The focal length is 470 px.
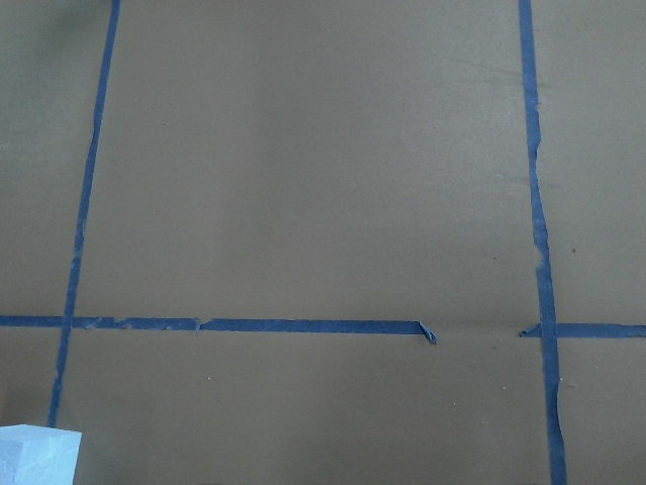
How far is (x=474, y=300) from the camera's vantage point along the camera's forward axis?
13.51 inches

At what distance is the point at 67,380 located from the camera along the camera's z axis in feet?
1.308

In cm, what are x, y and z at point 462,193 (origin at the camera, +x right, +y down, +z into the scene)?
(10.8, -3.7, 36.4)

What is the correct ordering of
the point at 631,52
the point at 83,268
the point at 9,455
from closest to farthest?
1. the point at 9,455
2. the point at 631,52
3. the point at 83,268

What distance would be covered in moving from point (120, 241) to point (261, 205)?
135mm

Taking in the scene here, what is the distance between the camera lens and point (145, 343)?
1.284ft

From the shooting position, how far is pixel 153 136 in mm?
439

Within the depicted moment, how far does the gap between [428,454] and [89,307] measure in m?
0.306

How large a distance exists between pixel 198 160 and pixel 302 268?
5.62 inches

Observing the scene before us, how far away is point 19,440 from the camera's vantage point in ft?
1.091

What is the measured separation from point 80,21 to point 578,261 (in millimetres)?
532

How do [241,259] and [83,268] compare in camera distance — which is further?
[83,268]

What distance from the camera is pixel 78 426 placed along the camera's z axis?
38.6 cm

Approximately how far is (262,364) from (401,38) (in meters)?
0.299

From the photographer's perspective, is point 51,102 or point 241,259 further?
point 51,102

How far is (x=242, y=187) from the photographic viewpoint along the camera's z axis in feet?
1.334

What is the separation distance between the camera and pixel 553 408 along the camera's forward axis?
31.6 centimetres

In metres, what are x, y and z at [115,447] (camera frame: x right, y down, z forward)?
(-0.168, 0.166, 0.376)

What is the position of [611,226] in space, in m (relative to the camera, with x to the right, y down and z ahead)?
(0.206, -0.010, 0.335)

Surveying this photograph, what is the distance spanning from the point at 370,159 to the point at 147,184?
0.205 meters

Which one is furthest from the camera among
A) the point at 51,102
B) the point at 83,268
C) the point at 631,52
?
the point at 51,102

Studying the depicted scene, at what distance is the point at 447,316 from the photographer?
34.4cm

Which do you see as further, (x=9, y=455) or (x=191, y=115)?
(x=191, y=115)
